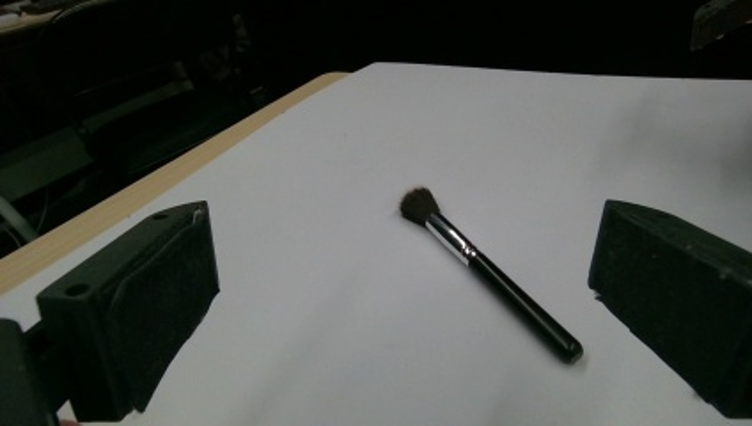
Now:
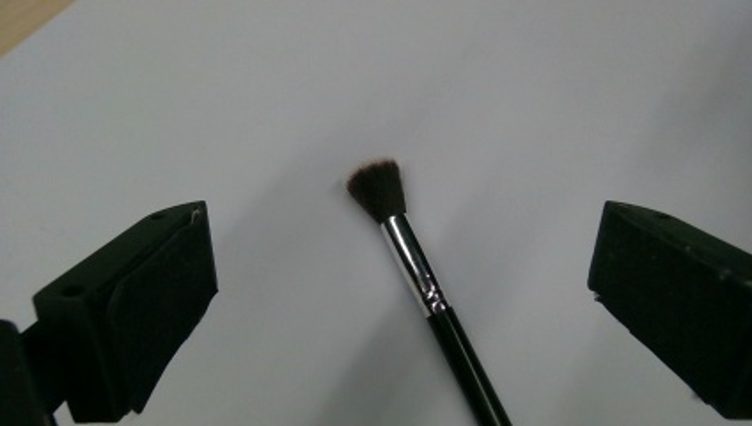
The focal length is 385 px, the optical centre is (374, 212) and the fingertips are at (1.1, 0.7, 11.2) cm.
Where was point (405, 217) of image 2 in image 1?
[439, 213]
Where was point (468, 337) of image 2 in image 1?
[504, 271]
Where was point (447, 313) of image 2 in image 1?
[480, 257]
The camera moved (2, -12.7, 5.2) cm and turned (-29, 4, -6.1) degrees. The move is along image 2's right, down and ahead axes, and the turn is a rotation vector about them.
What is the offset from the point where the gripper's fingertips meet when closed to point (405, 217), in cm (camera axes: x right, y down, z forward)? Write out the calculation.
Same point in image 1: (439, 213)
Lens distortion: small
Without the rotation = (439, 213) rotated by (29, -4, 6.1) degrees = (429, 8)
Disparity in y = 8 - 217 = -209 px
Pixels from centre = 8 - 212 = -204 px
Depth = (focal length × move down - pixels from centre × move ahead) / disparity = (385 × (-12.7) - (-204) × 5.2) / (-209) = (-4889.5 - (-1060.8)) / (-209) = -3828.7 / (-209) = 18.3 cm
Right of the camera = (x - centre x) × depth / focal length = (405 - 374) × 18.3 / 385 = 1.5 cm
Down from the camera = (y - centre y) × depth / focal length = (217 - 212) × 18.3 / 385 = 0.2 cm
Offset = (right, down, depth) - fingertips = (1.5, 0.2, 18.3) - (1.1, 0.7, 11.2) = (0.4, -0.5, 7.1) cm
Between the fingers? no
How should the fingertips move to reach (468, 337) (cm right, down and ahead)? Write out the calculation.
Same point in image 1: (504, 271)
Lens distortion: small
Without the rotation = (504, 271) rotated by (29, -4, 6.1) degrees = (483, 84)
Disparity in y = 84 - 337 = -253 px
Pixels from centre = 84 - 212 = -128 px
Depth = (focal length × move down - pixels from centre × move ahead) / disparity = (385 × (-12.7) - (-128) × 5.2) / (-253) = (-4889.5 - (-665.6)) / (-253) = -4223.9 / (-253) = 16.7 cm
Right of the camera = (x - centre x) × depth / focal length = (468 - 374) × 16.7 / 385 = 4.1 cm
Down from the camera = (y - centre y) × depth / focal length = (337 - 212) × 16.7 / 385 = 5.4 cm
Offset = (right, down, depth) - fingertips = (4.1, 5.4, 16.7) - (1.1, 0.7, 11.2) = (3.0, 4.7, 5.5) cm
Between the fingers? no
